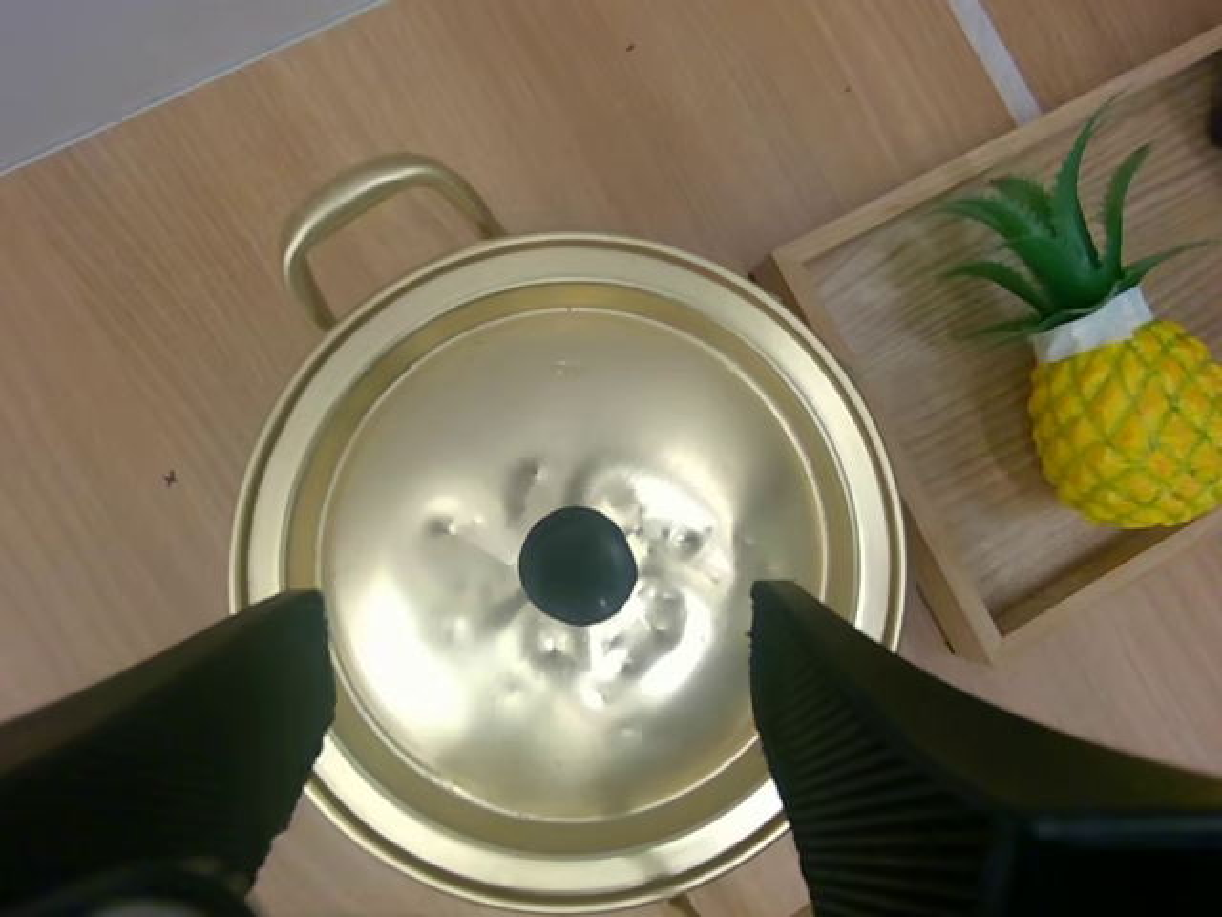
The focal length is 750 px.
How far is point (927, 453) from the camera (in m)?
0.270
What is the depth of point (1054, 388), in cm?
23.8
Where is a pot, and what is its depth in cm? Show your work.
Position in the image: (537, 469)
Opposite edges: (429, 882), (661, 245)
Size in pixels = √((661 − 429)² + (882 − 245)²) = 678 px
Actual size ≈ 17.2 cm
Distance = focal length × actual size ÷ size in pixels = 750 × 17.2 ÷ 678 = 19.0 cm
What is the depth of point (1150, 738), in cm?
28.0
